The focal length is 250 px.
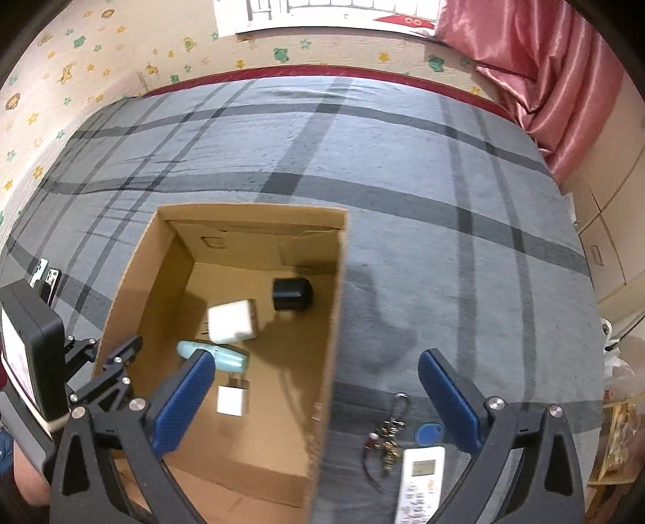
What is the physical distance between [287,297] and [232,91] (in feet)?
2.434

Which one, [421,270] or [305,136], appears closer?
[421,270]

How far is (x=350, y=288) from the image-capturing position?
29.8cm

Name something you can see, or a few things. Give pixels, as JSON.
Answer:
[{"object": "remote", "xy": [419, 483]}]

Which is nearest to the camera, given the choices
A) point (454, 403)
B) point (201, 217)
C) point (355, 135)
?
point (454, 403)

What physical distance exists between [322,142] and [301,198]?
0.168 meters

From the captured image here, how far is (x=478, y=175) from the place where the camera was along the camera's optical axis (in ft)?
1.301

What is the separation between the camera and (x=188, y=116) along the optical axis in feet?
1.807

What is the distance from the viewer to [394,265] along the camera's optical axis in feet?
1.019

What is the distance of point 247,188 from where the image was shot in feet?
1.271

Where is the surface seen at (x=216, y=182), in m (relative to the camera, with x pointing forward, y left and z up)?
(0.404, 0.188, 0.178)

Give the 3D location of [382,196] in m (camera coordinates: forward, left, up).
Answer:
(0.368, -0.102, 0.132)

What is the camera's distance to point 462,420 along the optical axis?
67mm

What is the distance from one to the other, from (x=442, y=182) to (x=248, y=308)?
383 millimetres

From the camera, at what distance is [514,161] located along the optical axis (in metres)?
0.423

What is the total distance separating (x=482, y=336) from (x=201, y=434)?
36.0 centimetres

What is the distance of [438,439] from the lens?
20.9cm

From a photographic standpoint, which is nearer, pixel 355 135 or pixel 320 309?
pixel 320 309
